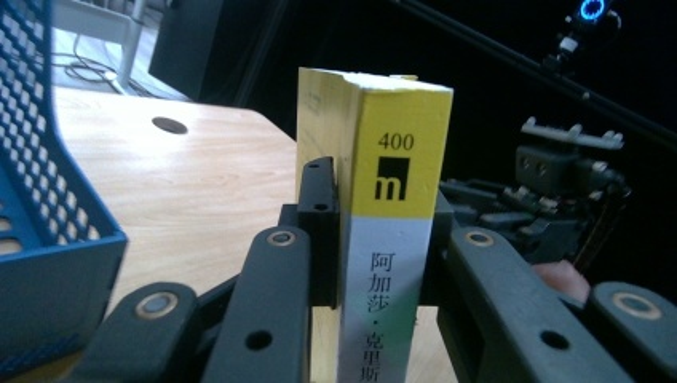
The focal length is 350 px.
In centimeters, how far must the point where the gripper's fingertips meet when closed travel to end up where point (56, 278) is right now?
16.1

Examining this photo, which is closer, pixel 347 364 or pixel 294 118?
pixel 347 364

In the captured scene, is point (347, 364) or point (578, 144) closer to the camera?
point (347, 364)

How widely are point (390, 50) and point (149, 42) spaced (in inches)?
71.20

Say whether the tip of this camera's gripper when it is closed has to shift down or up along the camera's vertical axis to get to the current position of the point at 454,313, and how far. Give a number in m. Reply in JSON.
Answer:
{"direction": "down", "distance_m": 0.032}

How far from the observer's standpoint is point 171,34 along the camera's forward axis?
187.6cm

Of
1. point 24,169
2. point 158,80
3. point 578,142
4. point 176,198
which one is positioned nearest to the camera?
point 578,142

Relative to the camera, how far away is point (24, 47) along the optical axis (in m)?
0.24

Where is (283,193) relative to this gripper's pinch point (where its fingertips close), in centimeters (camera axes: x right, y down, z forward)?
(-8.3, 0.8, 38.9)

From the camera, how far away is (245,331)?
0.172ft

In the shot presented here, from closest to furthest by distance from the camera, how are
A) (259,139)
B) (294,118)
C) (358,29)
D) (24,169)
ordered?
1. (24,169)
2. (259,139)
3. (358,29)
4. (294,118)

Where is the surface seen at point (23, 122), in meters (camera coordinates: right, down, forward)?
(-0.235, -0.052, 0.256)

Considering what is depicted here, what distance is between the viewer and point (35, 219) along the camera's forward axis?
25.5 cm

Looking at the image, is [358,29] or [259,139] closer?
[259,139]

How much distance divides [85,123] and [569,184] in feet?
1.61

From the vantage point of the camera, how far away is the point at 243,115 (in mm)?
678

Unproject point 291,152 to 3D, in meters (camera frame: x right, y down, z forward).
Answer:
(-0.087, -0.073, 0.642)

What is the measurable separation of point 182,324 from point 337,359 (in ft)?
0.14

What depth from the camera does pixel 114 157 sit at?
14.90 inches

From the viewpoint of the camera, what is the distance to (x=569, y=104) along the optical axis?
104.2 centimetres

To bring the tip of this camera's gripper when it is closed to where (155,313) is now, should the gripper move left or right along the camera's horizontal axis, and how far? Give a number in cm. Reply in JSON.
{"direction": "left", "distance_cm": 3.4}

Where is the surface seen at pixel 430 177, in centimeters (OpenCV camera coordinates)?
(1.9, -0.3, 7.1)

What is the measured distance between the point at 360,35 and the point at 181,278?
133.6 cm

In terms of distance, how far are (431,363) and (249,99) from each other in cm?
154.8

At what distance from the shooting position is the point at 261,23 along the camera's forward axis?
5.126 ft

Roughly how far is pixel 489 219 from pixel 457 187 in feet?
0.23

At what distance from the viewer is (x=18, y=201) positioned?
270 millimetres
